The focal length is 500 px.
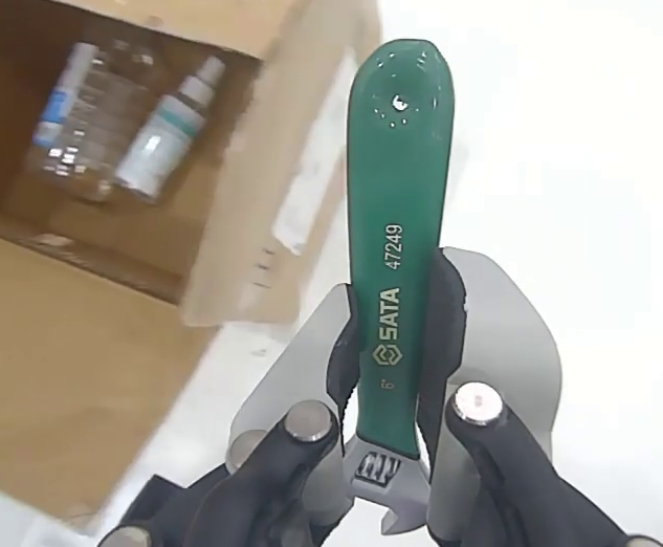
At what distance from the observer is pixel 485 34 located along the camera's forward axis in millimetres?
450

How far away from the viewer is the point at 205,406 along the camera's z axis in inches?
17.97

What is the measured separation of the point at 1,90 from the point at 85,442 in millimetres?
346

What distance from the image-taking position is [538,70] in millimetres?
436

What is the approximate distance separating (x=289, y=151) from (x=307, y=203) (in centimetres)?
9.1

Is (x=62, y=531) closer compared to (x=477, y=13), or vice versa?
(x=477, y=13)

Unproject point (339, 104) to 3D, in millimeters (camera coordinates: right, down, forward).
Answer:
(4, -110, 331)

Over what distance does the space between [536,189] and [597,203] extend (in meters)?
0.06

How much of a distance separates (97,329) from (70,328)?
0.046 feet

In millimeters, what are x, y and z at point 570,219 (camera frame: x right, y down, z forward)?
(205, -48, 415)

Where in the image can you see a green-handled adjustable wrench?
[395,221]

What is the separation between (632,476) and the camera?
14.95 inches

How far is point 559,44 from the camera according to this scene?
0.44m

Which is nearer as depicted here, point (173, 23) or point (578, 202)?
point (173, 23)

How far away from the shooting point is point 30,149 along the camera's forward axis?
1.637 feet

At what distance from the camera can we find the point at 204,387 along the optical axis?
0.46 metres

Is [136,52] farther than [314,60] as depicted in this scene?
Yes

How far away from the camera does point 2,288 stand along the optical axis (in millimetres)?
293
